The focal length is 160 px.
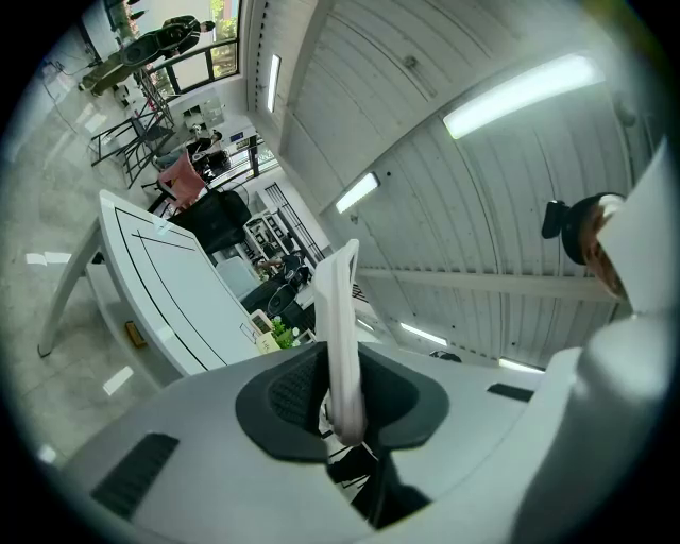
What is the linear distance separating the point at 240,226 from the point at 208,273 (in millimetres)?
717

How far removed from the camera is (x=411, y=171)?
5.386 feet

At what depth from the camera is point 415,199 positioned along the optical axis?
1.851 meters

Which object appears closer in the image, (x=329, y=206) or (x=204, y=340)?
(x=204, y=340)

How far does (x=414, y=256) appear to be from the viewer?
251.4cm

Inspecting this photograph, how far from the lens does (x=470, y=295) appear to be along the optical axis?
198.3cm

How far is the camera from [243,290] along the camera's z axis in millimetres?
2133

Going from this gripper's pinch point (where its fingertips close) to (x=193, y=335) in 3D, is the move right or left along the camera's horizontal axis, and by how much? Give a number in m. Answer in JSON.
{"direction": "left", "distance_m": 0.360}

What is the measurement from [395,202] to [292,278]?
5.903 feet

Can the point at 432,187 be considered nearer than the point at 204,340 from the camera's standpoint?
No

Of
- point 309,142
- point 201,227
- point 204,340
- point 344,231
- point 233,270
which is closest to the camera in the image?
point 204,340

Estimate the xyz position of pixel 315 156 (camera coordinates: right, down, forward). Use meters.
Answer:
(-0.444, -2.180, 2.764)

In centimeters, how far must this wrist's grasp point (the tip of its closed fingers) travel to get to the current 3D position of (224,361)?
43.3

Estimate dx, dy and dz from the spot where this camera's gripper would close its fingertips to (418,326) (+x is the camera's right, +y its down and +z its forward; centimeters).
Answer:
(211.5, 151.0, 373.0)

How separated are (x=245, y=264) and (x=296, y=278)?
3.597 feet

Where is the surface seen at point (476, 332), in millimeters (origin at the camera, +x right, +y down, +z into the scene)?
(2469, 1148, 2215)

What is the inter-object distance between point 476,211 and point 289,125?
3566 mm

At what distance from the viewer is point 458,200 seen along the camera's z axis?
1.414 m

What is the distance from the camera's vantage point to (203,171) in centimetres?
365.8

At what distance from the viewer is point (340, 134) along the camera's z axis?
6.518ft

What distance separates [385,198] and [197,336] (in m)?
2.521

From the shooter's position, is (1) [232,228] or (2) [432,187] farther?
(2) [432,187]

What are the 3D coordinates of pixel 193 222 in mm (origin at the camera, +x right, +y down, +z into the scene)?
(-1112, -350, 970)

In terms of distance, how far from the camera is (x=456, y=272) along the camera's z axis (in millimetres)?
1991

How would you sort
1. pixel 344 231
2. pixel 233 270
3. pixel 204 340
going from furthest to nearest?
pixel 344 231 → pixel 233 270 → pixel 204 340

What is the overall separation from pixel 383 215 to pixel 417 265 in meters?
1.033

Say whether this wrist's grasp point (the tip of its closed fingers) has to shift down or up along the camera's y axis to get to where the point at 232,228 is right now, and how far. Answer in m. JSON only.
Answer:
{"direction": "up", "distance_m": 0.368}
